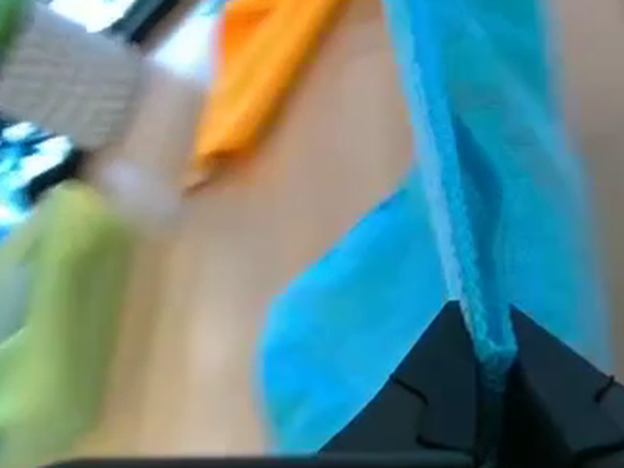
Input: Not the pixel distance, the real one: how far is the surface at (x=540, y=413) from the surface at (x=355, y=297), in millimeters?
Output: Roughly 244 mm
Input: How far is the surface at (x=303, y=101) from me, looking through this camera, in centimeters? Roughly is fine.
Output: Roughly 45 cm
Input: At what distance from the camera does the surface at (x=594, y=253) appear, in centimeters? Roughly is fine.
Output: Roughly 23 cm
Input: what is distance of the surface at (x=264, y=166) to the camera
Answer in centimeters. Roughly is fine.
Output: Roughly 45 cm
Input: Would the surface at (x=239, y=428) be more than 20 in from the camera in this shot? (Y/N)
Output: N
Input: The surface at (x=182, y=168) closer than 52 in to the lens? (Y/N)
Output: Y
